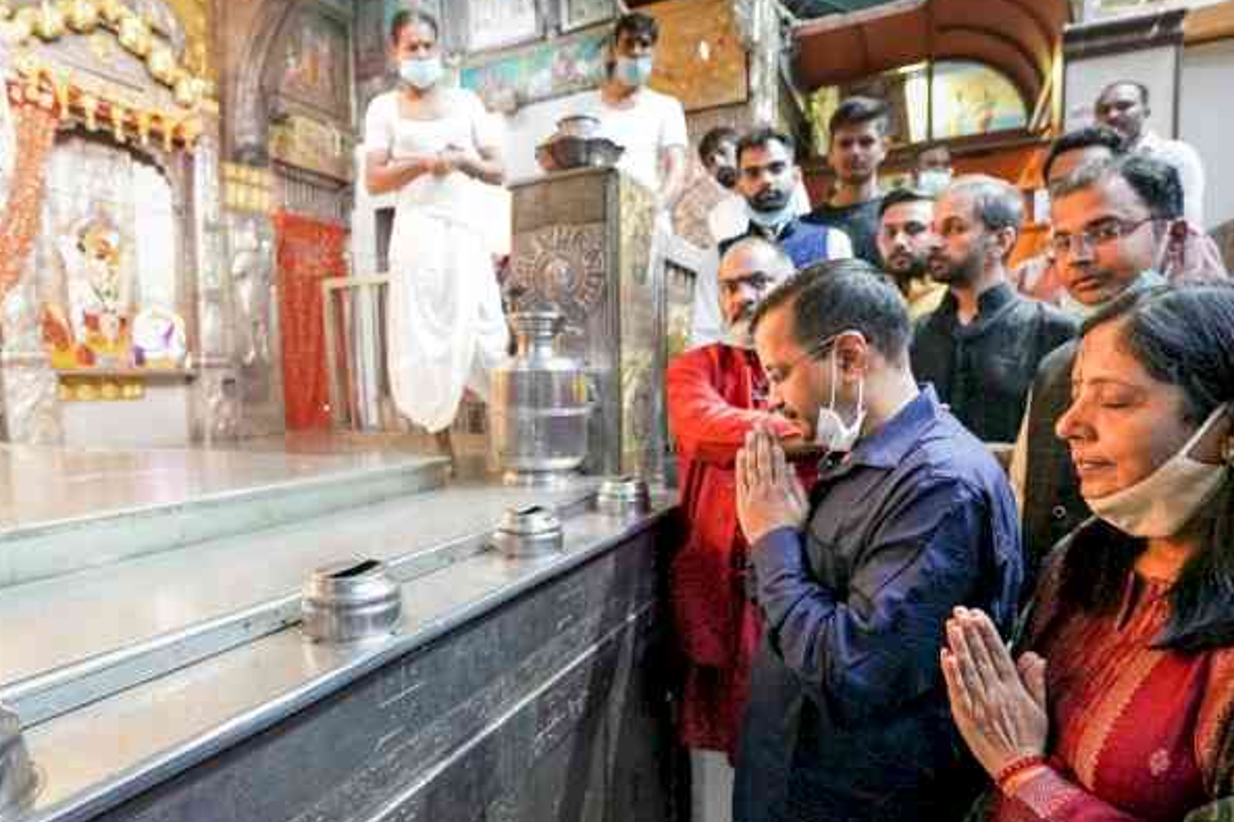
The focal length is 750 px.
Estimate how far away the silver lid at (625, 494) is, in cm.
252.3
